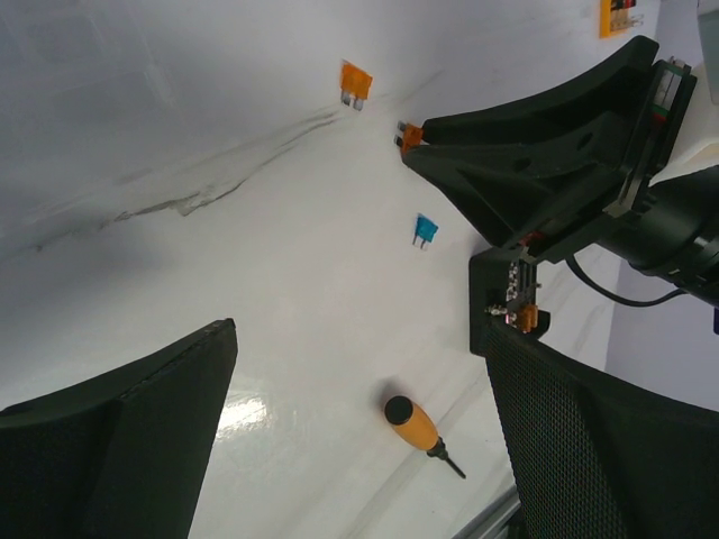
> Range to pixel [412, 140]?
0.264 m
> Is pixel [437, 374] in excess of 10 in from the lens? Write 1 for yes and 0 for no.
1
